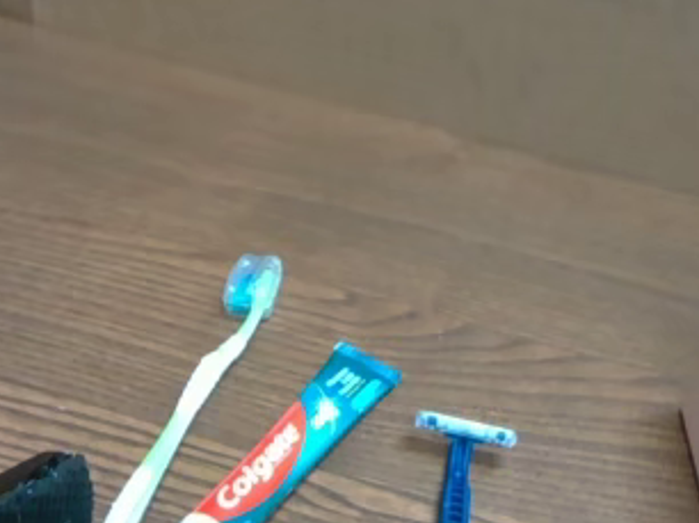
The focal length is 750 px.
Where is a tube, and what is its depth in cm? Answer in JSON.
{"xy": [355, 380], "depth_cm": 33.7}
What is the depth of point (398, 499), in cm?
29.9
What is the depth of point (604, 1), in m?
0.550
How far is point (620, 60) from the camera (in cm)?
57.0
